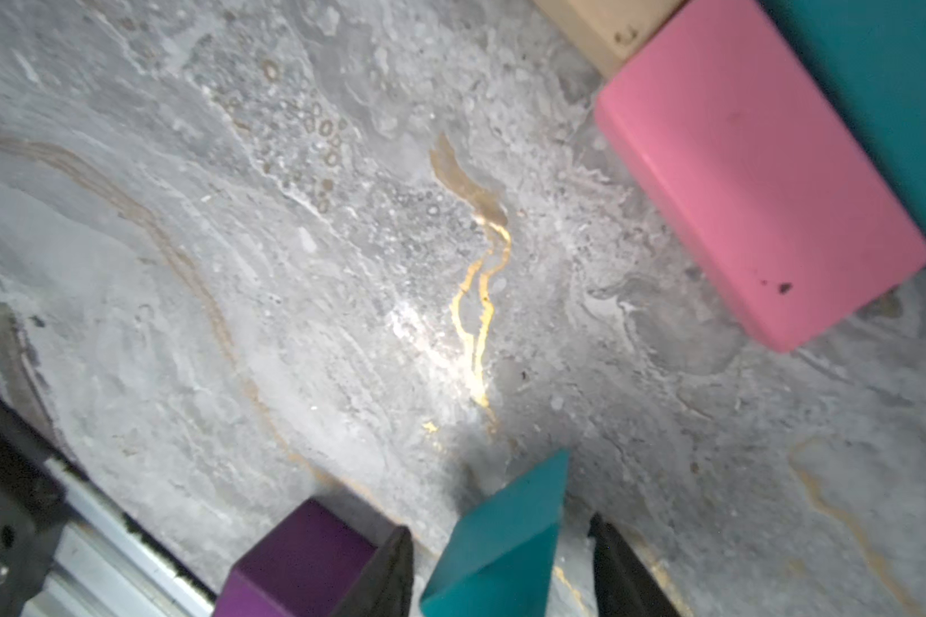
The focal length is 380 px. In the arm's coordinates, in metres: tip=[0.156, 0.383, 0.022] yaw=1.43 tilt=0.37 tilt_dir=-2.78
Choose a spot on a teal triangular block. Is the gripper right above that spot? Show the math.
Teal triangular block: pixel (496, 581)
Spot straight below the gripper: (508, 547)
Error right in the picture ≈ 0.000 m
Error up in the picture ≈ 0.002 m
Picture right, in the arm's axes = (cos(yaw), sin(yaw)) = (cos(1.43), sin(1.43)) = (0.140, 0.990)
Picture up, in the arm's axes = (-sin(yaw), cos(yaw)) = (-0.990, 0.140)
Move = error right × picture right + error up × picture up = 0.000 × (0.140, 0.990) + 0.002 × (-0.990, 0.140) = (-0.002, 0.000) m
Target = tip + move = (0.156, 0.383) + (-0.002, 0.000) = (0.154, 0.383) m
Distance to move = √((-0.002)² + 0.000²) = 0.002 m
Lined up (within 0.02 m)? 0.002 < 0.02, so yes
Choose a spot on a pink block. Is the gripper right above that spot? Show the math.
Pink block: pixel (755, 176)
Spot straight below the gripper: (508, 547)
Error right in the picture ≈ 0.048 m
Error up in the picture ≈ 0.082 m
Picture right, in the arm's axes = (cos(yaw), sin(yaw)) = (cos(1.43), sin(1.43)) = (0.140, 0.990)
Picture up, in the arm's axes = (-sin(yaw), cos(yaw)) = (-0.990, 0.140)
Move = error right × picture right + error up × picture up = 0.048 × (0.140, 0.990) + 0.082 × (-0.990, 0.140) = (-0.074, 0.059) m
Target = tip + move = (0.156, 0.383) + (-0.074, 0.059) = (0.082, 0.442) m
Distance to move = √((-0.074)² + 0.059²) = 0.095 m
Lined up (within 0.02 m)? 0.095 ≥ 0.02, so no
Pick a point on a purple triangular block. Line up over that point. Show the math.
Purple triangular block: pixel (286, 587)
Spot straight below the gripper: (508, 547)
Error right in the picture ≈ -0.056 m
Error up in the picture ≈ -0.012 m
Picture right, in the arm's axes = (cos(yaw), sin(yaw)) = (cos(1.43), sin(1.43)) = (0.140, 0.990)
Picture up, in the arm's axes = (-sin(yaw), cos(yaw)) = (-0.990, 0.140)
Move = error right × picture right + error up × picture up = -0.056 × (0.140, 0.990) + (-0.012) × (-0.990, 0.140) = (0.004, -0.057) m
Target = tip + move = (0.156, 0.383) + (0.004, -0.057) = (0.160, 0.326) m
Distance to move = √(0.004² + (-0.057)²) = 0.057 m
Lined up already (within 0.02 m)? 0.057 ≥ 0.02, so no
